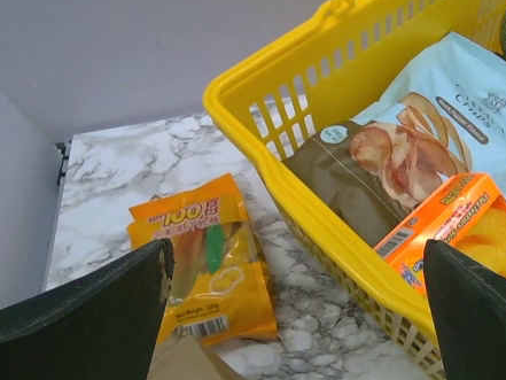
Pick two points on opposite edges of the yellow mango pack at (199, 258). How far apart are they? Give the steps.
Physical span: about 17.0 cm
Edge pixels: (181, 192), (223, 339)
Span in pixels = sqrt((223 - 181)^2 + (339 - 192)^2) = 153 px
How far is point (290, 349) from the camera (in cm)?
47.0
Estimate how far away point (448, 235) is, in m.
0.299
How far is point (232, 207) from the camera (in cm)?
49.1
